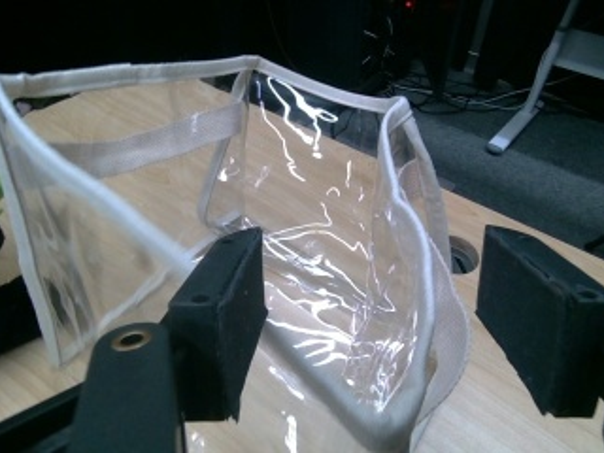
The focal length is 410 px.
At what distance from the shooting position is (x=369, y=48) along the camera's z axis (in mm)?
1716

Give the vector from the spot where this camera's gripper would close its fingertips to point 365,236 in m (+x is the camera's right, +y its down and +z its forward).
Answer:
(0.045, 0.004, 0.294)

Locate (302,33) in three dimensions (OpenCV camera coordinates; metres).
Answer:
(0.006, -0.716, 1.519)

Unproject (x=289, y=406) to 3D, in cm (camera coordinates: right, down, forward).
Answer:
(-0.8, 12.9, 29.4)

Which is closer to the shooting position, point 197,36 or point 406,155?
point 406,155

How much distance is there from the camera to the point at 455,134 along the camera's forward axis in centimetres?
167.8

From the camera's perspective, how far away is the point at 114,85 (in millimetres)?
241

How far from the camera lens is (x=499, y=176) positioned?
4.893 feet

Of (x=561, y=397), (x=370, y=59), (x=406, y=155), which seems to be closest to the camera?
(x=561, y=397)

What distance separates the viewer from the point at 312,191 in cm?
45.2

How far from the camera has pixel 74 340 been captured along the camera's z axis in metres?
0.32

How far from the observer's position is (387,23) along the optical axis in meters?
1.76

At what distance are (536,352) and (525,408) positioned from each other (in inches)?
10.46

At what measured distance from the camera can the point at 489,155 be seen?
5.193ft

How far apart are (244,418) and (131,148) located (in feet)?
0.65

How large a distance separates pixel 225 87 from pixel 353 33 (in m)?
1.38

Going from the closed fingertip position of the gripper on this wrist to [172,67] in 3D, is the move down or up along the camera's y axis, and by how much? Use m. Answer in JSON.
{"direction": "up", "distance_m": 0.107}

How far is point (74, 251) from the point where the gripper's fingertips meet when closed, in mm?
220

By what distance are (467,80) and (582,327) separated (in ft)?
7.18

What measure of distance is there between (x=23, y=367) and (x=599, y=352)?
36.8 cm

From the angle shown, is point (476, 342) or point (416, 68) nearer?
point (476, 342)

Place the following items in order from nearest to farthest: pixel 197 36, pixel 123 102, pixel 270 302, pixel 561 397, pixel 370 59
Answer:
pixel 561 397 < pixel 123 102 < pixel 270 302 < pixel 197 36 < pixel 370 59

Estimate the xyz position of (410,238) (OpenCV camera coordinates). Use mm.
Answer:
(40, 4, 146)

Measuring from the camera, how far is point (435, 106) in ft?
6.02

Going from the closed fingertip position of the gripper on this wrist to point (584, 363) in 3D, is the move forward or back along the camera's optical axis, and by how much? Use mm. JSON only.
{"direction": "back", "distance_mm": 44}

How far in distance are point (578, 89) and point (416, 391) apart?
2181 millimetres
